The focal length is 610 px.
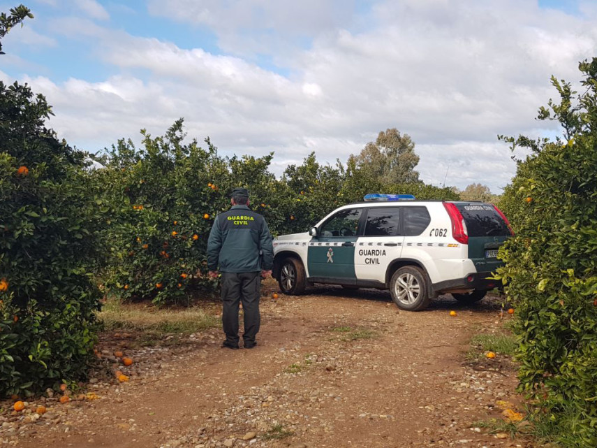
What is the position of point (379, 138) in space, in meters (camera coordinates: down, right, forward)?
(-6.95, 6.55, 49.01)

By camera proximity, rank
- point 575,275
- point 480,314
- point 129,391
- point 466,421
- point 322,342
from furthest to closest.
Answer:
1. point 480,314
2. point 322,342
3. point 129,391
4. point 466,421
5. point 575,275

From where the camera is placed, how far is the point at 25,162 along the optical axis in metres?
5.59

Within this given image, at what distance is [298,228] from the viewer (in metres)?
13.0

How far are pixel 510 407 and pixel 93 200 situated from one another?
418 cm

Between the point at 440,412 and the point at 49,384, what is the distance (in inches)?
136

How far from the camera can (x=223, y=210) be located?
33.3 ft

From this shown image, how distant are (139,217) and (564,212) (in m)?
7.33

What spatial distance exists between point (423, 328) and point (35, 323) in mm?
5220

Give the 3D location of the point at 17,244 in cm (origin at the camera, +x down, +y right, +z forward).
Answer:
(18, -248, 534)

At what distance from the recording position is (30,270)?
5.35 metres

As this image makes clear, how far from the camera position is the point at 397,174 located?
4676 cm

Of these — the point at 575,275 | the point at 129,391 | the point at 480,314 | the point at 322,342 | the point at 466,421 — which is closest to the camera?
the point at 575,275

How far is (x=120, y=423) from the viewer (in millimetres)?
4908

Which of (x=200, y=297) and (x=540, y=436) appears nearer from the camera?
(x=540, y=436)

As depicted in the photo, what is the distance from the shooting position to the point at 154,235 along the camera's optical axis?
9.76 metres

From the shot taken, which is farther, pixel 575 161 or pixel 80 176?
pixel 80 176

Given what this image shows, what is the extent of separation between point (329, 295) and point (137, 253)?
3.88 meters

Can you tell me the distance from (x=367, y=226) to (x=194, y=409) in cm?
601

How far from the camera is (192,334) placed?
7.97 metres

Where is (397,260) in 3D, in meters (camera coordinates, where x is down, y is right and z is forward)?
(0.60, 1.63, 9.95)

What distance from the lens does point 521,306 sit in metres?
4.48

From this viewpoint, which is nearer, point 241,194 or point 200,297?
point 241,194
